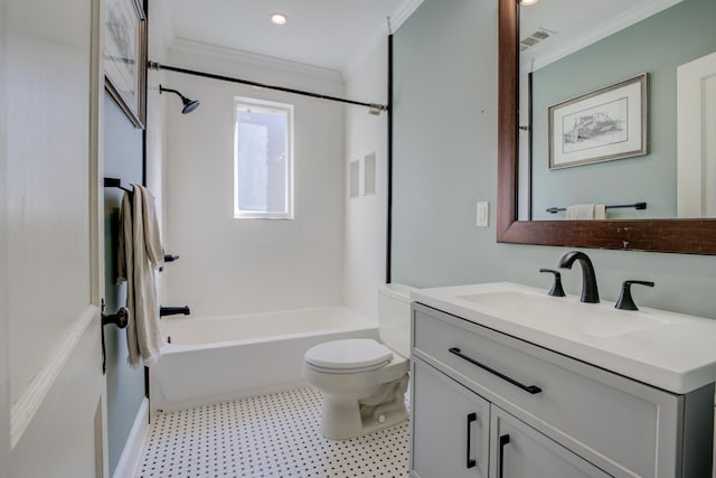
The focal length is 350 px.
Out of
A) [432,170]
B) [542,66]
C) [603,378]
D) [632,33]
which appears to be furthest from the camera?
[432,170]

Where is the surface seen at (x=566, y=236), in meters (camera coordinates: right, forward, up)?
(0.76, 1.29, 0.01)

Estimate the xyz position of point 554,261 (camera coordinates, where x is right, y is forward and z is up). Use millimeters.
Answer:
(751, 1351, -86)

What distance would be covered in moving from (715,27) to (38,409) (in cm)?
158

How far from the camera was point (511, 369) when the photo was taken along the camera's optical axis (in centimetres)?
91

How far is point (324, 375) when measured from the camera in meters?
1.69

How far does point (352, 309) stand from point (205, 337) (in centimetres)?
122

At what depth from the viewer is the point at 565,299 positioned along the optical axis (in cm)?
121

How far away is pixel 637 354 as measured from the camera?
0.66m

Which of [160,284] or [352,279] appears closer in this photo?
[160,284]

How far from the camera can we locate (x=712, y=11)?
942 millimetres

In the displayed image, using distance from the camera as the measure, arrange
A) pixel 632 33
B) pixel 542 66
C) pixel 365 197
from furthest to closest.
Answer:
pixel 365 197 > pixel 542 66 > pixel 632 33

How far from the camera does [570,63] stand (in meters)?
1.31

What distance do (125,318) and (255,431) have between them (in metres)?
1.36

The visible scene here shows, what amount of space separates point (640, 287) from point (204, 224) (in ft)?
9.02

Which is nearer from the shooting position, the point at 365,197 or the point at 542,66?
the point at 542,66

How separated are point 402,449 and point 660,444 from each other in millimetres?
1318

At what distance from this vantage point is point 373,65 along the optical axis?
2.73 m

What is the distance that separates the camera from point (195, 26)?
2.51 metres

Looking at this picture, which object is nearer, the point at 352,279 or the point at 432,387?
the point at 432,387

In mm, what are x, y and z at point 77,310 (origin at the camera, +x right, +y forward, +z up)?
(-455, 573, -116)

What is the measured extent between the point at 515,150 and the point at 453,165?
16.7 inches

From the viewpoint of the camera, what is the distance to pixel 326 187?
3232 millimetres
